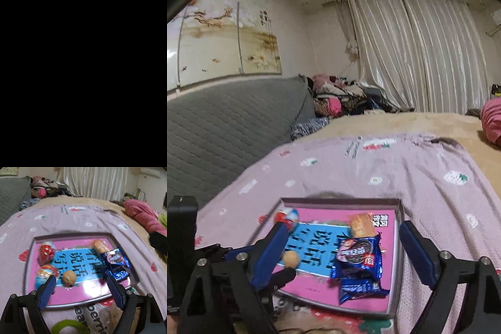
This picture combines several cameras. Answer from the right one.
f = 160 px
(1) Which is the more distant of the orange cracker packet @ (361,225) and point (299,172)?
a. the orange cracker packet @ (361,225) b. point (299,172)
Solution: b. point (299,172)
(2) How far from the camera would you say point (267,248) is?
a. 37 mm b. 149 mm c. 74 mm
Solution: c. 74 mm
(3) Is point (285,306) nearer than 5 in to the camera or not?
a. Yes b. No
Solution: b. No
